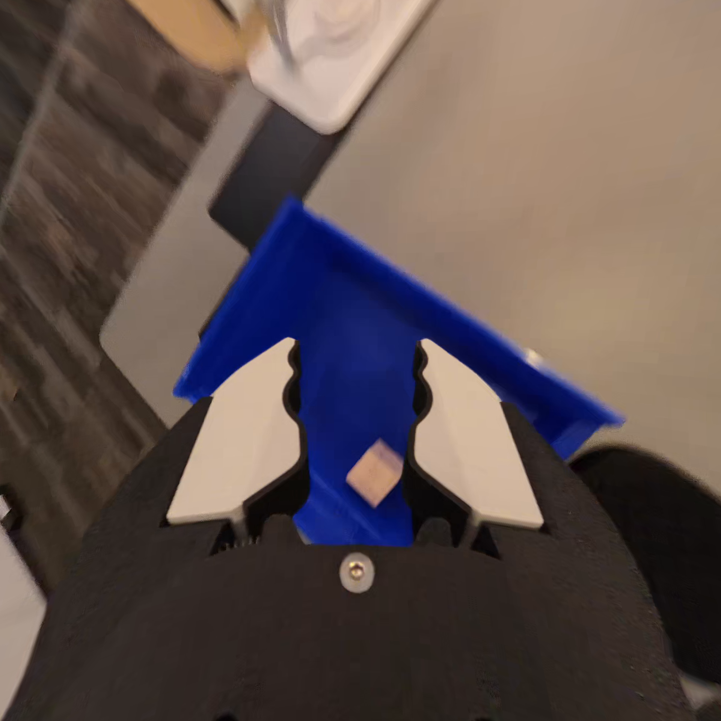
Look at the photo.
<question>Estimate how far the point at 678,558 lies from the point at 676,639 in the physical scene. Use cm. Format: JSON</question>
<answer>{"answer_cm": 6.4}</answer>
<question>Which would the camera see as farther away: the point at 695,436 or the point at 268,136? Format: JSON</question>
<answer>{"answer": "point at 268,136"}</answer>
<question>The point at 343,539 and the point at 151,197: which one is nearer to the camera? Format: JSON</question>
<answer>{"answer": "point at 343,539"}</answer>
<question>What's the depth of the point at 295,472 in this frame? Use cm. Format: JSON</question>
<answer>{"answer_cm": 7.0}</answer>
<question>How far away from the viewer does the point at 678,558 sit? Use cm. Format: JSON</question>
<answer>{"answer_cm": 23.0}</answer>
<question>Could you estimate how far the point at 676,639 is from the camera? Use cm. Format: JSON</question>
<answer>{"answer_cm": 23.3}</answer>
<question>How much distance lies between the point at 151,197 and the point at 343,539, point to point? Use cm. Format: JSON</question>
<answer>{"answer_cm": 179.7}</answer>
